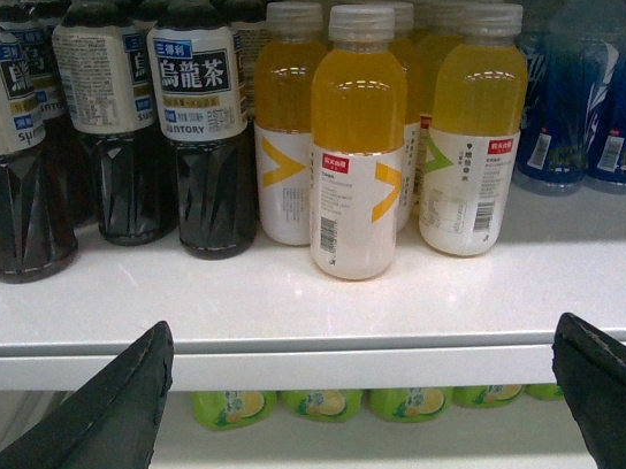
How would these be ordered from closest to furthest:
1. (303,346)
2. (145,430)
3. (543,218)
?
(145,430)
(303,346)
(543,218)

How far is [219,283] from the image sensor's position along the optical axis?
0.342 meters

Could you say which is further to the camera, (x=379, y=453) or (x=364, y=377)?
(x=379, y=453)

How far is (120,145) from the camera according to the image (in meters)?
0.341

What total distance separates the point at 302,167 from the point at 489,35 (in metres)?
0.156

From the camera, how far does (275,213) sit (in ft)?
1.206

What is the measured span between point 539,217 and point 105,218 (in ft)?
1.280

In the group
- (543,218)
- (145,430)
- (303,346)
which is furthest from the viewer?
(543,218)

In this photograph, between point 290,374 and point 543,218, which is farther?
point 543,218

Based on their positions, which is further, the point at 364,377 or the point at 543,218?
the point at 543,218

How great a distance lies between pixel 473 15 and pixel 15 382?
0.381 metres

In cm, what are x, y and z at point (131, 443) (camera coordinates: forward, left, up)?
(8.1, 3.2, -3.7)

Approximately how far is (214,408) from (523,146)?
43.0 centimetres

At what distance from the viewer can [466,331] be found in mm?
297

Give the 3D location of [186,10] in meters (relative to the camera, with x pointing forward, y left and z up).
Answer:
(0.294, 0.081, 0.144)

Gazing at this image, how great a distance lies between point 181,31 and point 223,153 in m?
0.084

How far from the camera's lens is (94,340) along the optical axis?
11.57 inches

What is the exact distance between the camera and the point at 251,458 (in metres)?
0.484

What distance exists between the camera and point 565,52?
1.424 ft

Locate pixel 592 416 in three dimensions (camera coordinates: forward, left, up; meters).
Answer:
(0.085, -0.052, -0.034)

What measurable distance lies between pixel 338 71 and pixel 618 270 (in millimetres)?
270

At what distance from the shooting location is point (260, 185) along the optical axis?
0.364 metres

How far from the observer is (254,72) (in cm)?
32.9
